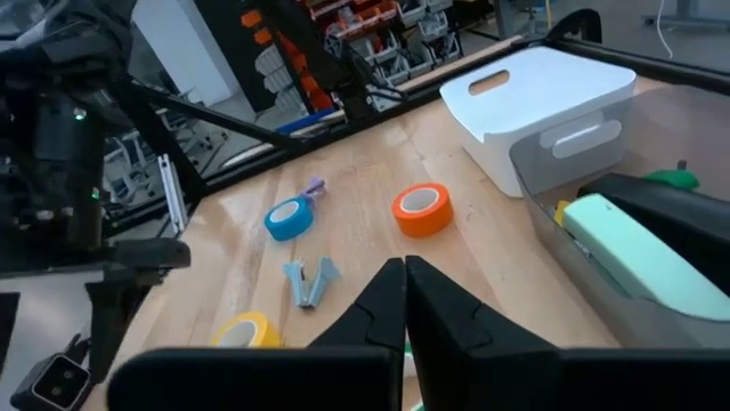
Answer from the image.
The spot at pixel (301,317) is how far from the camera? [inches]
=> about 13.9 in
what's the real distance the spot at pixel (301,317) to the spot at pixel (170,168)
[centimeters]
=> about 48.5 cm
